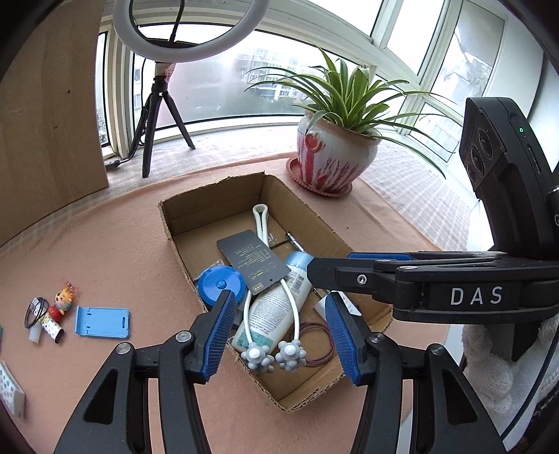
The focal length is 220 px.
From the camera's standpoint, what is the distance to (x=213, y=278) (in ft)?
0.697

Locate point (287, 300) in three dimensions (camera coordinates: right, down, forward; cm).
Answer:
(0.7, 6.4, 21.7)

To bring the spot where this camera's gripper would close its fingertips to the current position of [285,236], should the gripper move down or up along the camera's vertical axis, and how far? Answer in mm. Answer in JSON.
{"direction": "up", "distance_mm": 38}

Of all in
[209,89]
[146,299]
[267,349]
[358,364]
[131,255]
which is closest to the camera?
[358,364]

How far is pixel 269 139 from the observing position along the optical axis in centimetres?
55.6

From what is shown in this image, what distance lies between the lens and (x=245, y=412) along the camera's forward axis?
16.0cm

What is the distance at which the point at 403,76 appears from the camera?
776mm

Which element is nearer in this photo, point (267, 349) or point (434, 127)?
point (267, 349)

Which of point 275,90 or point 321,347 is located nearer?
point 321,347

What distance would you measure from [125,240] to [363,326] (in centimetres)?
30.7

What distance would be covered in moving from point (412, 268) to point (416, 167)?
3.233 feet

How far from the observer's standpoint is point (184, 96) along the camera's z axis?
0.417m

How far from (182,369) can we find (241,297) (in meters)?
0.150

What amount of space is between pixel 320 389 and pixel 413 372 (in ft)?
0.361

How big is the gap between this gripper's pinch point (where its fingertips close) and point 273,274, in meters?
0.106

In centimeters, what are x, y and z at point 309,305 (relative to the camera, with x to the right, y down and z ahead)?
(3.5, 8.0, 24.8)

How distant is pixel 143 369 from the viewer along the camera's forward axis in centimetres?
6.0

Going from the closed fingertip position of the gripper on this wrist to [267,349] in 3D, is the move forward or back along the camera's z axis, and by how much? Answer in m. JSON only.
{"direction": "forward", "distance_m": 0.020}

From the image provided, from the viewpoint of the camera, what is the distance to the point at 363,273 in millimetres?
98

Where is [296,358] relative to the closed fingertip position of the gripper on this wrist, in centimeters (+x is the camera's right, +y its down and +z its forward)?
(1.2, 5.5, 1.2)

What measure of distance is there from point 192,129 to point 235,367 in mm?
545

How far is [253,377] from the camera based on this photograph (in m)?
0.136

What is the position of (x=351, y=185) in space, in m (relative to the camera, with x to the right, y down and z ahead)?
(0.158, -0.118, 0.456)

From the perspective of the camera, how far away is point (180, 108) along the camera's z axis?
435mm

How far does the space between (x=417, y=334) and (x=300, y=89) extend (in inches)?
17.23

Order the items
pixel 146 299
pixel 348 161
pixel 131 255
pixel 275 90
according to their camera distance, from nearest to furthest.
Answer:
pixel 146 299
pixel 131 255
pixel 348 161
pixel 275 90

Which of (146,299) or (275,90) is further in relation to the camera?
(275,90)
